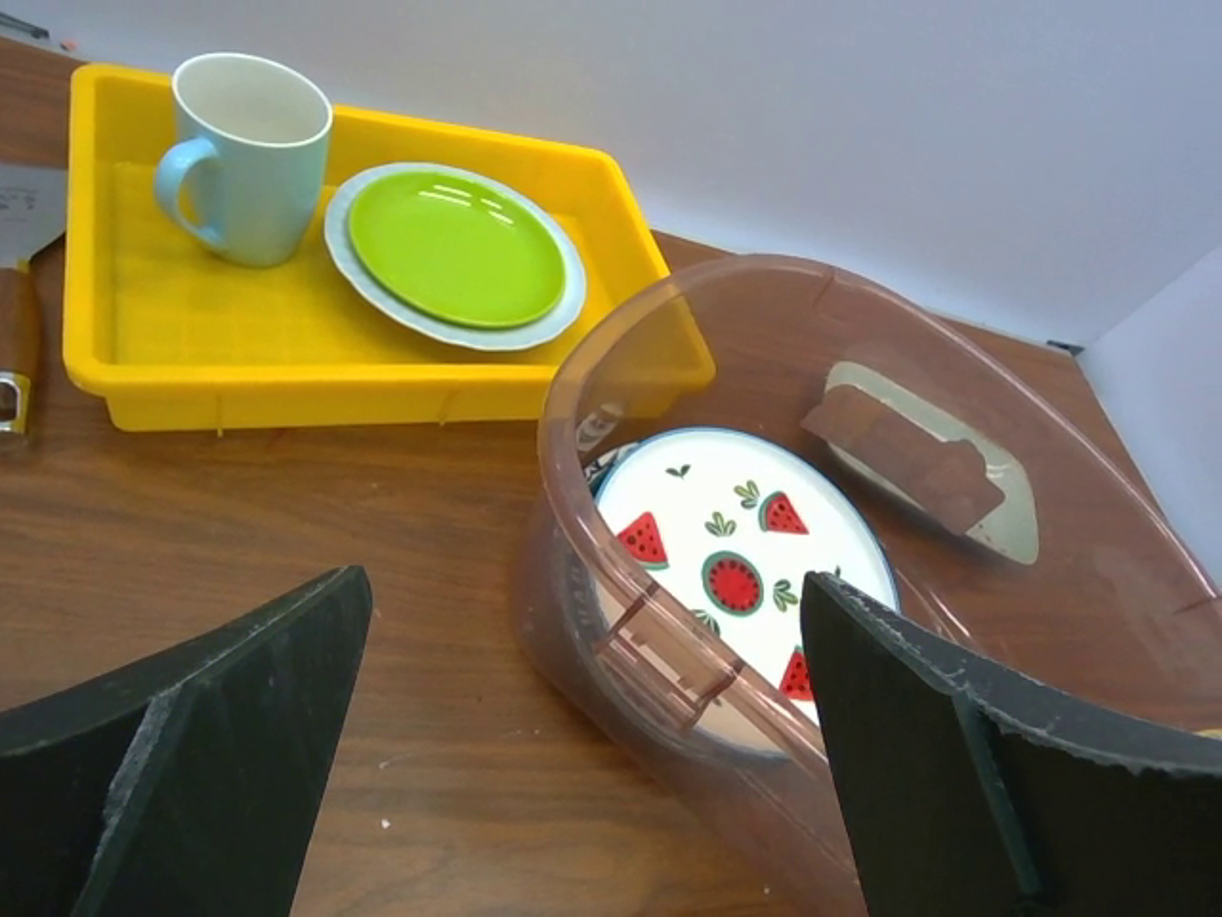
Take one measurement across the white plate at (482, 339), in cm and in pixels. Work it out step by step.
Physical span ≈ 18.0 cm
Edges: (331, 202), (582, 310)
Span in pixels = √((582 - 331)² + (310 - 202)²) = 273 px
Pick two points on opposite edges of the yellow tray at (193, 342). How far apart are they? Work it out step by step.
Physical span ≈ 36.7 cm
Edges: (67, 245), (664, 265)
Span in pixels = √((664 - 67)² + (265 - 245)²) = 597 px
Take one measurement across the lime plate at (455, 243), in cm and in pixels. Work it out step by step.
Physical span ≈ 15.0 cm
Edges: (354, 205), (563, 289)
Span in pixels = √((563 - 354)² + (289 - 205)²) = 225 px
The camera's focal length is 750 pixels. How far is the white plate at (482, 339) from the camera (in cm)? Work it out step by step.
Depth = focal length · physical span / span in pixels = 750 · 18.0 / 273 = 49.5 cm
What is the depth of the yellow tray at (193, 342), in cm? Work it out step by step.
Depth = focal length · physical span / span in pixels = 750 · 36.7 / 597 = 46.1 cm
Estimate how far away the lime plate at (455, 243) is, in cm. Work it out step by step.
Depth = focal length · physical span / span in pixels = 750 · 15.0 / 225 = 50.0 cm
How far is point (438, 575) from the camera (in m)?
0.417
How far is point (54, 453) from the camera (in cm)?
37.0
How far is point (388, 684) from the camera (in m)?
0.374
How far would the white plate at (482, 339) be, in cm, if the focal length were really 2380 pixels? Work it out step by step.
Depth = focal length · physical span / span in pixels = 2380 · 18.0 / 273 = 156.9 cm
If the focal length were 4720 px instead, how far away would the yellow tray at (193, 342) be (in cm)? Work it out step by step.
Depth = focal length · physical span / span in pixels = 4720 · 36.7 / 597 = 290.2 cm
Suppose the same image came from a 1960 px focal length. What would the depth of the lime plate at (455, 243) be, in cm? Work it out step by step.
Depth = focal length · physical span / span in pixels = 1960 · 15.0 / 225 = 130.7 cm
